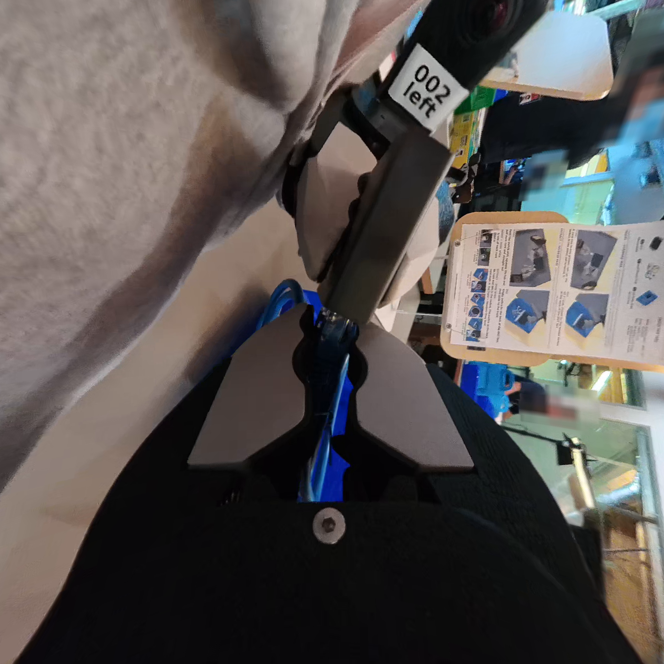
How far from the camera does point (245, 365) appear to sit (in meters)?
0.09

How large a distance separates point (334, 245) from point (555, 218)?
0.72m

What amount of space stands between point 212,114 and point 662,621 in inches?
175.98

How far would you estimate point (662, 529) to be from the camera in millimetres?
2605

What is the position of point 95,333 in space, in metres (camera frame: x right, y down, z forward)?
(-0.066, 0.000, 0.078)

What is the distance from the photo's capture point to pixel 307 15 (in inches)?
2.25

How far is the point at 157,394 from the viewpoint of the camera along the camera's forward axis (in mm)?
273

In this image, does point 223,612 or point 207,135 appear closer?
point 223,612

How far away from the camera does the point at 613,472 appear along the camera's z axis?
124.43 inches

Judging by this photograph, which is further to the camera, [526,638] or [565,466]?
[565,466]

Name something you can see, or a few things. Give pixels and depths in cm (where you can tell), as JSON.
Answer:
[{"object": "dark blue cable plug", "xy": [332, 328]}, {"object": "rounded board", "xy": [545, 287], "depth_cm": 61.1}]

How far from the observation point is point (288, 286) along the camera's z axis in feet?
0.67

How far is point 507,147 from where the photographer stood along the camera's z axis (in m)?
1.65

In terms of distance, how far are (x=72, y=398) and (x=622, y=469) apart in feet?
15.67

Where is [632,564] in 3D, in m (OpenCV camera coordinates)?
(2.916, 2.258, 2.705)

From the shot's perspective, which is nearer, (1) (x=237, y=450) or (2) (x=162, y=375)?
(1) (x=237, y=450)

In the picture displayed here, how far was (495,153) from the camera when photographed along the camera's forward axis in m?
1.70

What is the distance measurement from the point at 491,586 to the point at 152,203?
0.10 m
